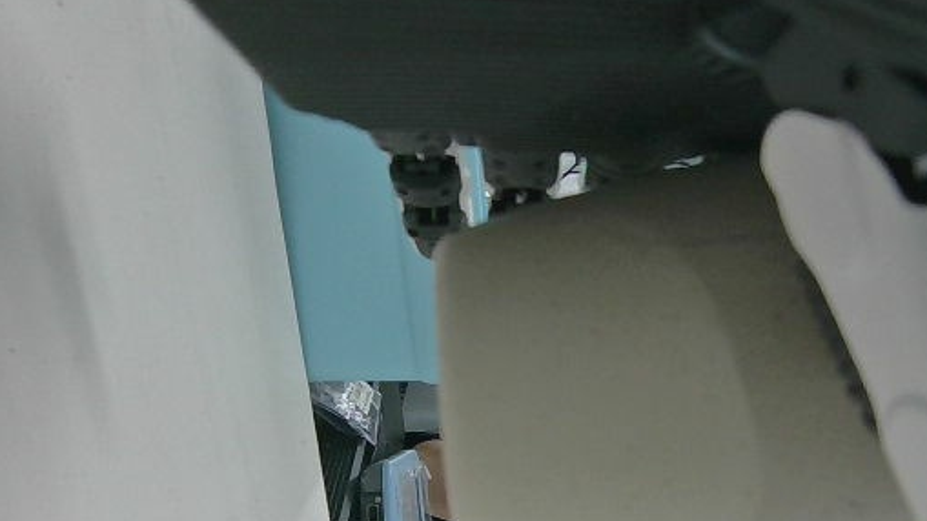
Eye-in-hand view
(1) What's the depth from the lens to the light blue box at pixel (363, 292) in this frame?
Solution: 0.516 m
